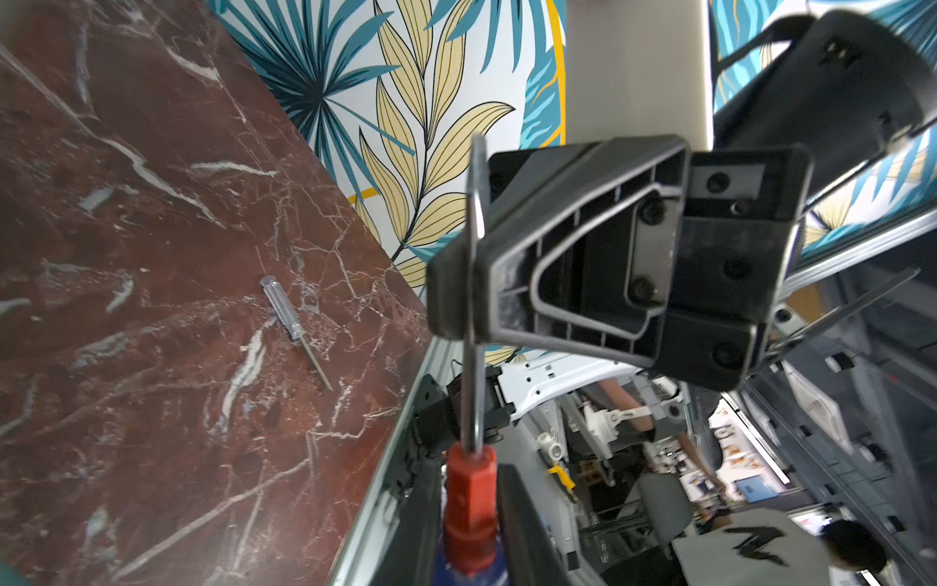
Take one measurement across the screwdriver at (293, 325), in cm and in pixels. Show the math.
Actual size ≈ 13.8 cm
Edges: (266, 276), (326, 386)
Size in pixels = √((326 − 266)² + (386 − 276)²) = 125 px
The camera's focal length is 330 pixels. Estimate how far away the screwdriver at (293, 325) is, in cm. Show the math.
Depth = focal length × actual size / size in pixels = 330 × 13.8 / 125 = 36.4 cm
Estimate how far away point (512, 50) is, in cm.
54.6
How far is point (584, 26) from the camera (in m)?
0.111
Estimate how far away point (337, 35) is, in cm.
57.6
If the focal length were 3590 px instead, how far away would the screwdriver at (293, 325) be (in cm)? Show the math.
Depth = focal length × actual size / size in pixels = 3590 × 13.8 / 125 = 396.3 cm
